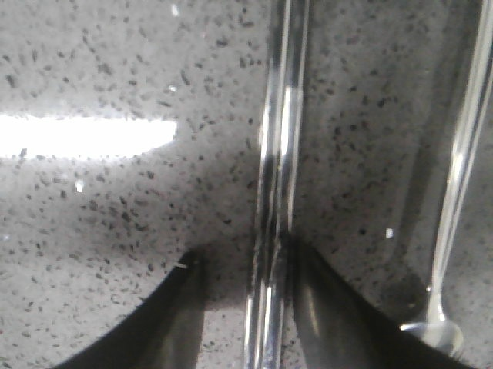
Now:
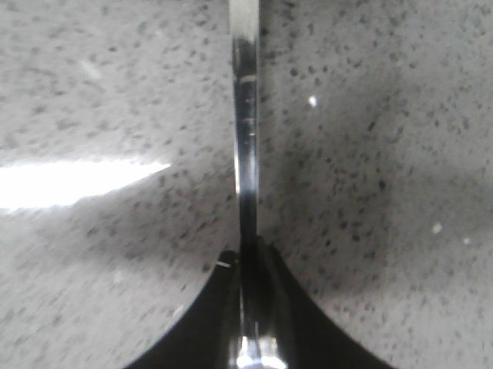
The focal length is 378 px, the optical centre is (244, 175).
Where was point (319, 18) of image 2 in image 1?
out of view
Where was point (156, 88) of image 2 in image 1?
[355, 25]
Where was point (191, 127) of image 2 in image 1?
[383, 72]
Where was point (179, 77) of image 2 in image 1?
[382, 12]
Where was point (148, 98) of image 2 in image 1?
[343, 35]
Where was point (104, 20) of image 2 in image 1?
out of view
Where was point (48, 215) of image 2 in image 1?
[212, 162]
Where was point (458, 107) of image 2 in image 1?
out of view
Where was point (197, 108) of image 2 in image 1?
[395, 51]
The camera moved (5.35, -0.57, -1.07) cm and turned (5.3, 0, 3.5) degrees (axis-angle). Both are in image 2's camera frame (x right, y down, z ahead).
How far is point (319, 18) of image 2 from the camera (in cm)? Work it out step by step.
Same point in image 1: out of view, so can't triangulate
Estimated depth: about 11.3 cm
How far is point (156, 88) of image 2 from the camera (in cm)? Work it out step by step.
Same point in image 1: (355, 25)
Lens distortion: small
With the camera's turn undone = (355, 25) rotated by (-5.3, 0, -3.5) degrees = (343, 58)
Shift in x = 343 - 156 = 187 px
Pixels from centre = 343 - 244 = 99 px
Depth = (focal length * move right - pixels from centre * move ahead) / shift = (378 * 5.35 - 99 * (-1.07)) / 187 = (2022.3 - (-105.93)) / 187 = 2128.23 / 187 = 11.4 cm
